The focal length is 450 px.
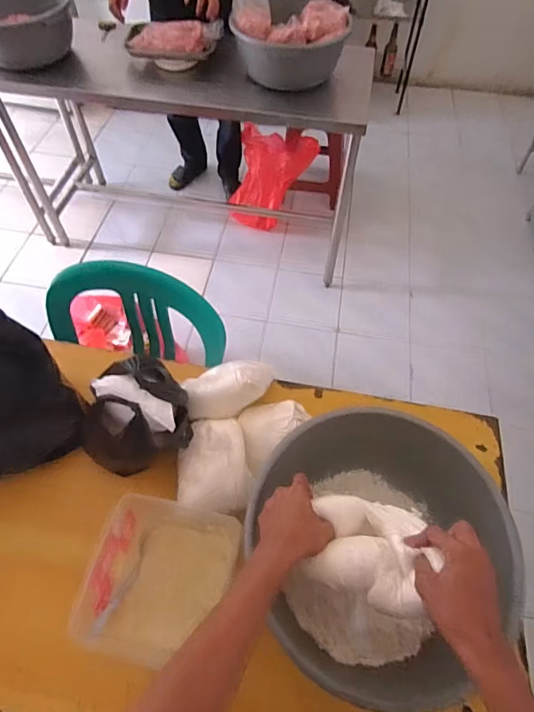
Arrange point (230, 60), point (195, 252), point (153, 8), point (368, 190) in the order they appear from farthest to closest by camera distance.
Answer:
1. point (368, 190)
2. point (195, 252)
3. point (153, 8)
4. point (230, 60)

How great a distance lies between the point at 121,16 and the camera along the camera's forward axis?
147.1 centimetres

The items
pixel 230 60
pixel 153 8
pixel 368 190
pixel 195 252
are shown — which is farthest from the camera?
pixel 368 190

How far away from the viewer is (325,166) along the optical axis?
2.28 meters

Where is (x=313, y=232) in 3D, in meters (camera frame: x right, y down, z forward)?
(0.223, -0.602, 2.138)

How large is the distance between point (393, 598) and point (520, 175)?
244.7 cm

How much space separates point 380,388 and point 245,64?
1229 millimetres

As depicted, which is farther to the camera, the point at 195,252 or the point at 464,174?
the point at 464,174

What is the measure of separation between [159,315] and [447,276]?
143.6 centimetres

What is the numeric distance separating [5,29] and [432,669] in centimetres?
200.9

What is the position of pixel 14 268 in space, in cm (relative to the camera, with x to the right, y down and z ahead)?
(-116.6, -40.8, 206.8)

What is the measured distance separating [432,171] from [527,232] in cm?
62.9

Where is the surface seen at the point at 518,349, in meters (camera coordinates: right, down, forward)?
(1.054, -0.034, 1.895)

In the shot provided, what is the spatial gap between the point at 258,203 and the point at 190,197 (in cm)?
40.4

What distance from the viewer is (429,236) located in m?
2.05

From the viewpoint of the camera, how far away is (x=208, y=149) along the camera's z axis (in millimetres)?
2376

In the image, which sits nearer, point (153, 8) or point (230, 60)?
point (230, 60)

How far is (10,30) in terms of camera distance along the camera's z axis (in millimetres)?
1418

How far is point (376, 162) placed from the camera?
247.8cm

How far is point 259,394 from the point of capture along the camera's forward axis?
2.677 feet

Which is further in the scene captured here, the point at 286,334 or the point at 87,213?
the point at 87,213

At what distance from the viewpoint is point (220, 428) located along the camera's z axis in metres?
0.78

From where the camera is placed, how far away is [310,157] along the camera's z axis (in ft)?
6.38
